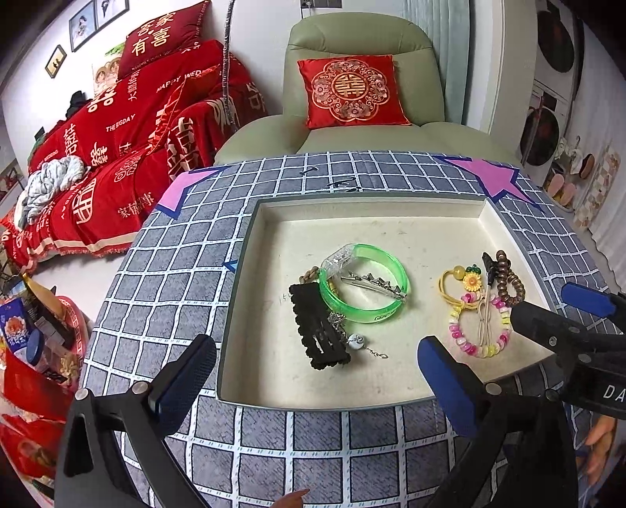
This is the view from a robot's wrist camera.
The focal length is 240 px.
Question: So how far away from us is the spot at (274, 368) in this picture? I need it in centimetres.
Answer: 17.4 cm

Question: How far does the spot at (274, 85) lie from the point of view of this shot? I need it in centimetres.
Answer: 121.4 cm

Question: I want to know how far the spot at (286, 324) is from the camera. I need it in centimetres.
Answer: 19.8 cm

Question: Which one is deeper in the image, the spot at (439, 265) or the spot at (379, 84)?
Answer: the spot at (379, 84)

